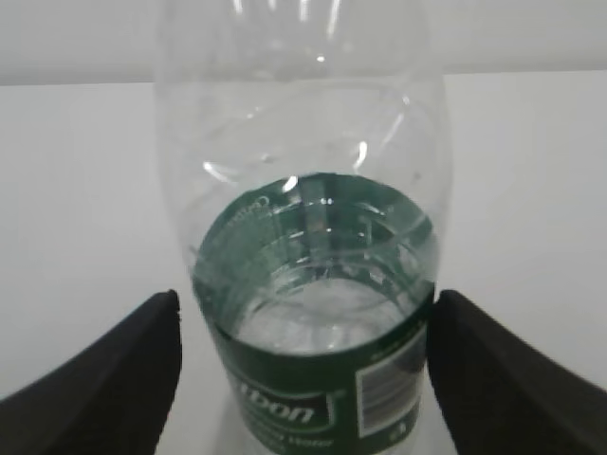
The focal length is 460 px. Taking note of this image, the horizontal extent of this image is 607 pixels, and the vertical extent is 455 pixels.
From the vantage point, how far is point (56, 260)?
23.5 centimetres

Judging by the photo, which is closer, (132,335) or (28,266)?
(132,335)

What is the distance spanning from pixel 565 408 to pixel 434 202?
177 mm

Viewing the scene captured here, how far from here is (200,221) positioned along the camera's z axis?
0.25 m

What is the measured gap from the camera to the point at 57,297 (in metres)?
0.21

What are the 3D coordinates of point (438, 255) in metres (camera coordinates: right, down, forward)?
(0.059, 0.020, 0.205)

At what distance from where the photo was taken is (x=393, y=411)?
0.355ft

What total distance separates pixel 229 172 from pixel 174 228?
2.12 inches

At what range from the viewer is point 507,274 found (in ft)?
0.65

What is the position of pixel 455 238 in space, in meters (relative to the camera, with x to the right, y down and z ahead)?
(0.070, 0.013, 0.219)

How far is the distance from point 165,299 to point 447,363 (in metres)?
0.07

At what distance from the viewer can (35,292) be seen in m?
0.22

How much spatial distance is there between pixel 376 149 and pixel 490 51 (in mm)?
149

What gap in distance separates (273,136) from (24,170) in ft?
0.54

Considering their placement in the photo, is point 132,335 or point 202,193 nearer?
point 132,335

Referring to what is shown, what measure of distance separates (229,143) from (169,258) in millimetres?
108

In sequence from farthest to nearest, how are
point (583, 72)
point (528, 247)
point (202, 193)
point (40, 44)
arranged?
point (40, 44)
point (583, 72)
point (202, 193)
point (528, 247)

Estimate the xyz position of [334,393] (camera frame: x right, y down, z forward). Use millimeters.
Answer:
(6, 38, 95)

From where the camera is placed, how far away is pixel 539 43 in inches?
13.77

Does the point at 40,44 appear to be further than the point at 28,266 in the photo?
Yes

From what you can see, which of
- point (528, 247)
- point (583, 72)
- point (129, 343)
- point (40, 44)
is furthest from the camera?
point (40, 44)

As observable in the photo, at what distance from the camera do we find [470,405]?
3.66 inches

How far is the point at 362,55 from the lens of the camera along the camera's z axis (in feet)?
1.23
